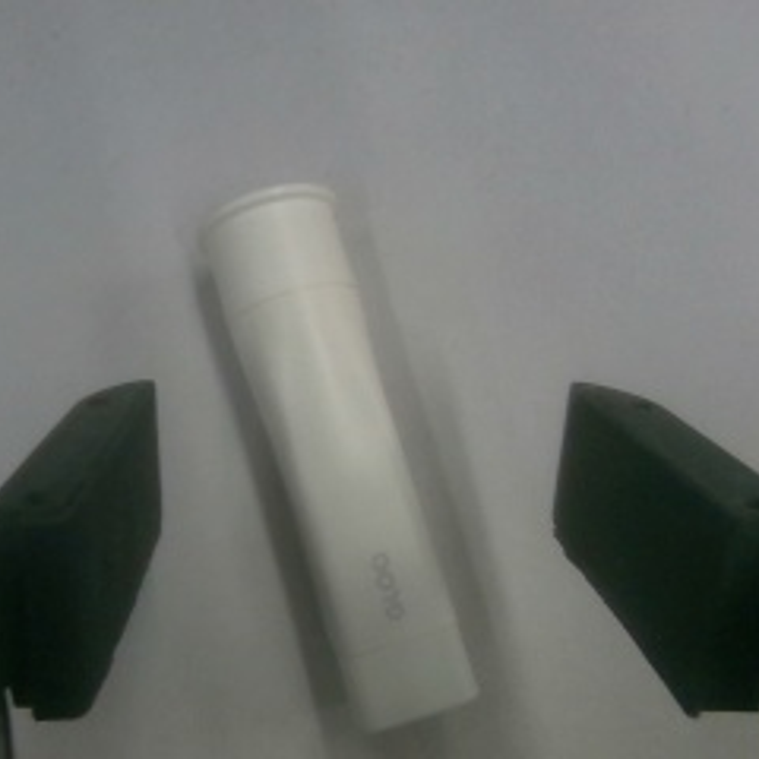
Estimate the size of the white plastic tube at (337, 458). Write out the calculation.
True size: about 8.6 cm
Endpoints: (259, 194), (414, 716)
Apparent size = sqrt((414 - 259)^2 + (716 - 194)^2) = 545 px
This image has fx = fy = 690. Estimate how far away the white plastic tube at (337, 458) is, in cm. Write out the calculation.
Distance from the camera = focal length * true size / apparent size = 690 * 8.6 / 545 = 10.9 cm
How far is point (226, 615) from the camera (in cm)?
12.7
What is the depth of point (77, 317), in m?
0.139
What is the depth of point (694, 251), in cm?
14.5
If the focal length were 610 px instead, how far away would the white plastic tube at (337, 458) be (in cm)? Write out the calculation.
Distance from the camera = focal length * true size / apparent size = 610 * 8.6 / 545 = 9.6 cm
